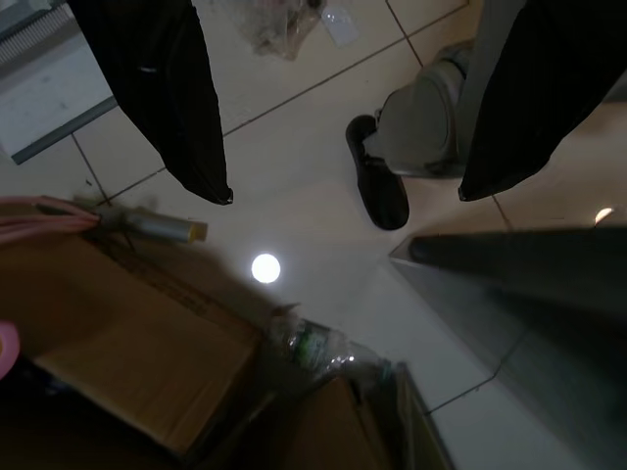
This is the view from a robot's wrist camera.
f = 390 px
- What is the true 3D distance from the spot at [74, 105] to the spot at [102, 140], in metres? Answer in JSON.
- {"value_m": 0.068}
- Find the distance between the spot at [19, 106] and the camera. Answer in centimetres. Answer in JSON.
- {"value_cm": 61.9}
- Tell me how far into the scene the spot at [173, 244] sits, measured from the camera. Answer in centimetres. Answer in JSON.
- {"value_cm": 64.3}
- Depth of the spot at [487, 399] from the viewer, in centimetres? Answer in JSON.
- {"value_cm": 66.5}
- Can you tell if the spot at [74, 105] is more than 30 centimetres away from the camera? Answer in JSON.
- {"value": true}
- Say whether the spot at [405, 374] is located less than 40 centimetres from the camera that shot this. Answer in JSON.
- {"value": false}
